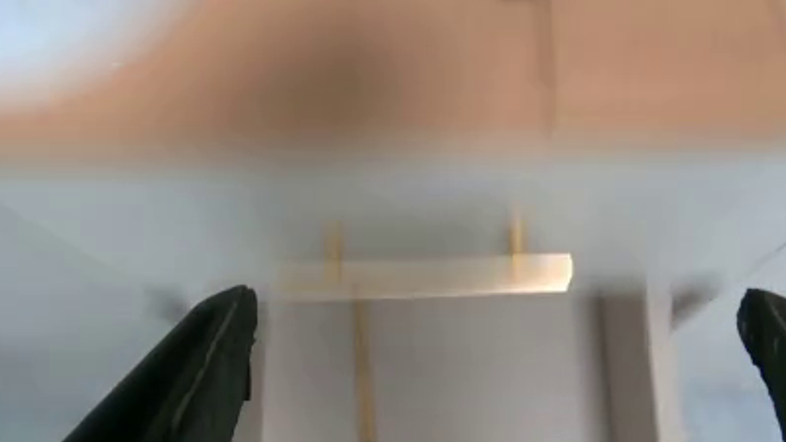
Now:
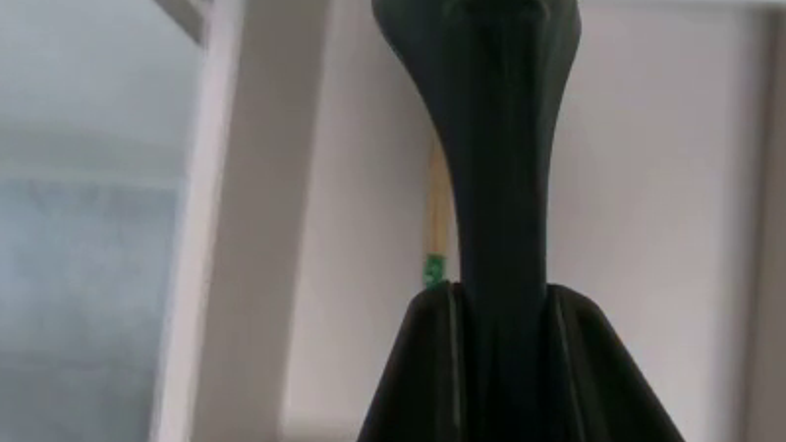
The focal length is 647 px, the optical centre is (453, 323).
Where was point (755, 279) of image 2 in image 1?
out of view
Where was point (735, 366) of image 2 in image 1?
out of view
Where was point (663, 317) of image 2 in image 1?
out of view
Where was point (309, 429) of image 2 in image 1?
out of view
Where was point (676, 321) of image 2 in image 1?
out of view
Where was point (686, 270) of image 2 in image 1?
out of view
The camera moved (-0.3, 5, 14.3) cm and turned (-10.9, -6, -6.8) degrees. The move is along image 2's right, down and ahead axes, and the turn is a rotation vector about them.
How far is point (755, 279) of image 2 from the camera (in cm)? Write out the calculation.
Same point in image 1: out of view, so can't triangulate
Depth ≈ 44.0 cm
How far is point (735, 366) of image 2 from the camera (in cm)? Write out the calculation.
Same point in image 1: out of view, so can't triangulate
Depth ≈ 44.7 cm
